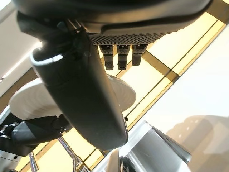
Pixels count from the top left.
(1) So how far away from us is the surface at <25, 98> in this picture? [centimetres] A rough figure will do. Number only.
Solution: 12
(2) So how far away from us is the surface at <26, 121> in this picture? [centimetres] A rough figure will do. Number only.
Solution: 16
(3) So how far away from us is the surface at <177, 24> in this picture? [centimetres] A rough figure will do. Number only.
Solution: 5
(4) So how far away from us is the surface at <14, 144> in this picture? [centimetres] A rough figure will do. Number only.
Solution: 16
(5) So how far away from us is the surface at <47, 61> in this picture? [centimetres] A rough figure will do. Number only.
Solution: 5
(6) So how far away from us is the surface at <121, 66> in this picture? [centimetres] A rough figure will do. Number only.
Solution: 16
